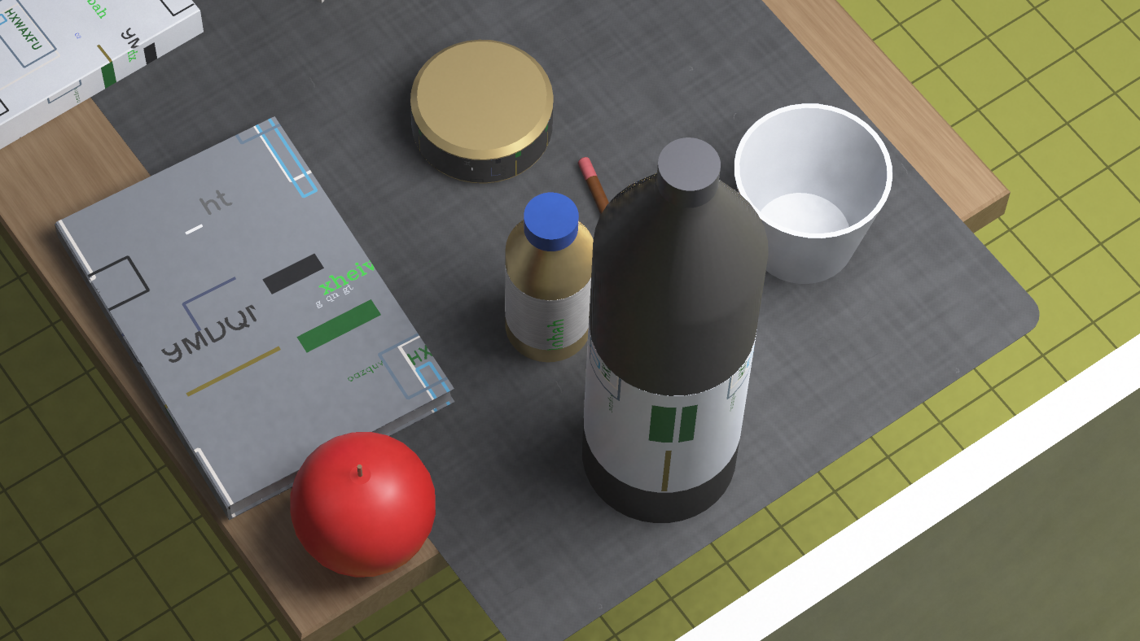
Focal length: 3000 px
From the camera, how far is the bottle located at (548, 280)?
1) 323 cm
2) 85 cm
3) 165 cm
3
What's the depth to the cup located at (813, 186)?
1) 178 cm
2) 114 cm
1
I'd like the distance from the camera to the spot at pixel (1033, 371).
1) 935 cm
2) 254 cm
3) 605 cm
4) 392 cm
2
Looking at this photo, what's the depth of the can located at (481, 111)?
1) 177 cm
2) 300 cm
1
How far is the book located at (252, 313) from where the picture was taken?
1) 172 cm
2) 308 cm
1
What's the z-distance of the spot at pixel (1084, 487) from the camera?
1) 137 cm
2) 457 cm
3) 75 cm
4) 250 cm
1
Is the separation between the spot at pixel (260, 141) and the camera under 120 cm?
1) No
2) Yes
1
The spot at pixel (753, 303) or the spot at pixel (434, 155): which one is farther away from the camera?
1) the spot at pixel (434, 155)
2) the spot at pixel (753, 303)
1
